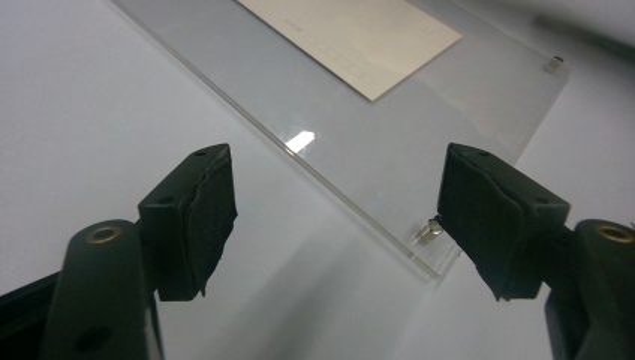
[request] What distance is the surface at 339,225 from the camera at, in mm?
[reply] 152
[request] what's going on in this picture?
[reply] a black two-fingered gripper is over a white surface where a clear panel with shiny metal studs at its corners lies with a cream-coloured rectangular piece on it.
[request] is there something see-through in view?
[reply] yes, there's a clear flat panel.
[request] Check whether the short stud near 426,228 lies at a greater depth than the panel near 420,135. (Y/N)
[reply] N
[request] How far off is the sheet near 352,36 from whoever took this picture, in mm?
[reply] 244
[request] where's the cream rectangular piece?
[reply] it looks to be lying on the clear panel.
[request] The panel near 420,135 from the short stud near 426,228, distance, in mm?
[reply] 64
